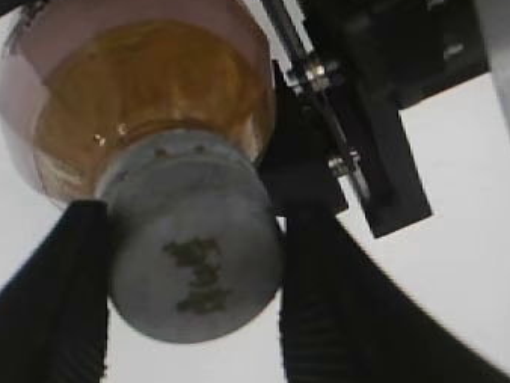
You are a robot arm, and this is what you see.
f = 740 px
- tool-frame move to the white-grey cap at (196, 251) (centimeters): 0.0 to the left, then 0.8 up, then 0.8 back
- the bottle at (136, 80) position wrt fingertips (centimeters): 1.1 to the left, then 2.1 up, then 2.8 forward
